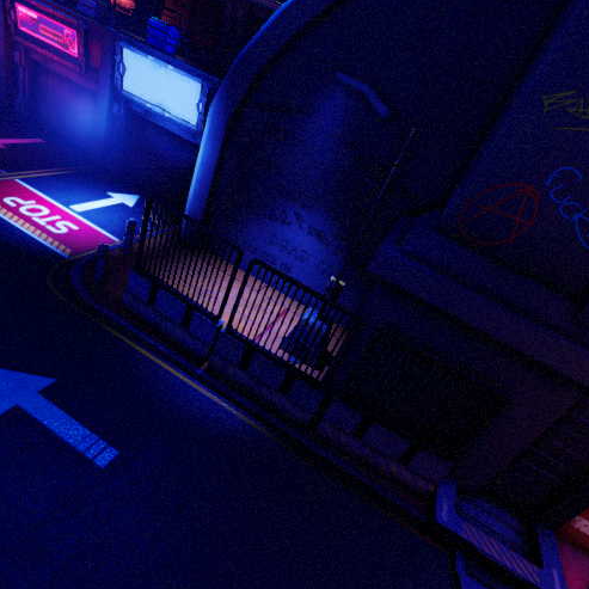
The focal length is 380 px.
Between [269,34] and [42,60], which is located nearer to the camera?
[269,34]

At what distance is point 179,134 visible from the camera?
1404 centimetres

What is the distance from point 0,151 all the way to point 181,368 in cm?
1160

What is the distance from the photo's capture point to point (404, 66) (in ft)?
28.5

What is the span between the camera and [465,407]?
293 inches

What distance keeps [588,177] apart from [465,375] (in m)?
3.53

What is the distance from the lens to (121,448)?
21.0 feet

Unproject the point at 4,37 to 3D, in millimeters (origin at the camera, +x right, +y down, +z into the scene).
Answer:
(-11246, -9934, 14517)

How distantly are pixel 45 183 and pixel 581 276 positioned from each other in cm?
1488

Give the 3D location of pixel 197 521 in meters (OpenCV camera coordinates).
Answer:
(-1.51, 3.54, 5.92)

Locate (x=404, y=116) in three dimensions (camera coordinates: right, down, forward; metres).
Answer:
(2.57, -4.18, 9.04)

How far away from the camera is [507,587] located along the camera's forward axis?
679 centimetres

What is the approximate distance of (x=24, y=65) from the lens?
15.1 metres

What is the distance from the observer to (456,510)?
25.3 feet

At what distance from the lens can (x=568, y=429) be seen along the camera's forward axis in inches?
285

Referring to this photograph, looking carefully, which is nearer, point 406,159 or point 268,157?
point 406,159

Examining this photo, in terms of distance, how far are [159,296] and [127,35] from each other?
33.5 feet

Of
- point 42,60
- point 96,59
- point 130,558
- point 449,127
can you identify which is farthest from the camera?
point 42,60

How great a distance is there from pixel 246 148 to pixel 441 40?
532 cm

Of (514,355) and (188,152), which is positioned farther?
(188,152)

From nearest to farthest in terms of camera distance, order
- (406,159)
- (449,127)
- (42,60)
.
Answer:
(449,127), (406,159), (42,60)

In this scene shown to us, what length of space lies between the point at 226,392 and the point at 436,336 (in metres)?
4.33

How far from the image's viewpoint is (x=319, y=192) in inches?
412
